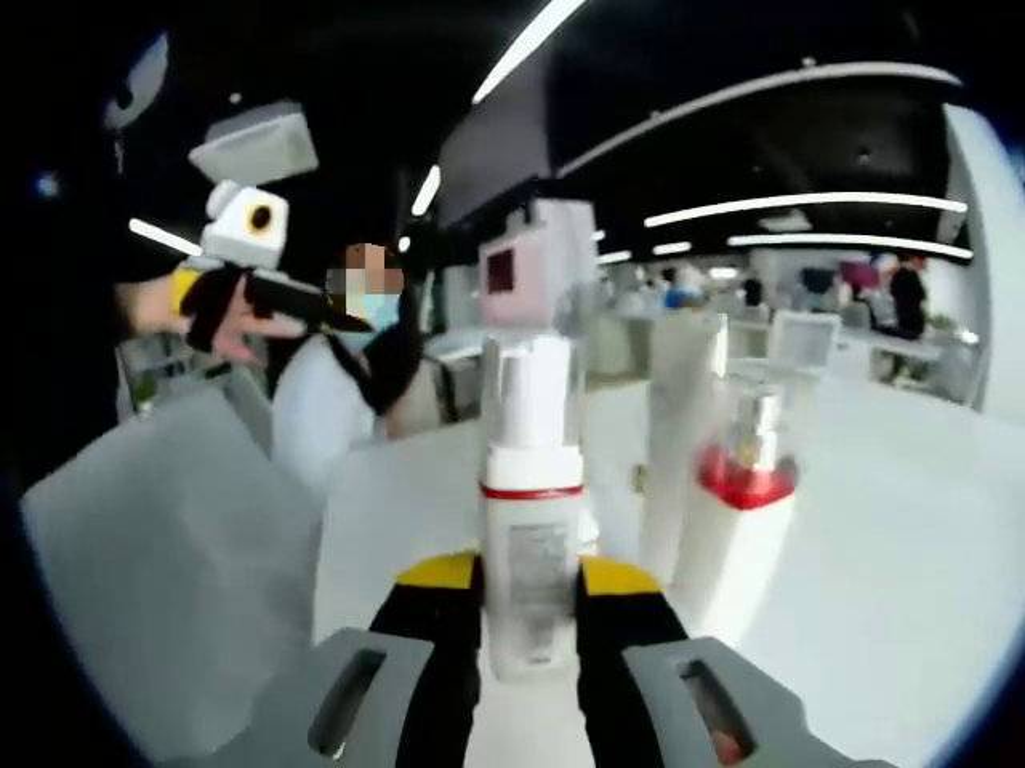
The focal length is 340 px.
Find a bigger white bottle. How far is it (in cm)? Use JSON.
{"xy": [532, 484], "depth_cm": 8.3}
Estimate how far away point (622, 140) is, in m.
2.612
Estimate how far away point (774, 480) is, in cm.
10.2
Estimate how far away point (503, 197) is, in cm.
62.2
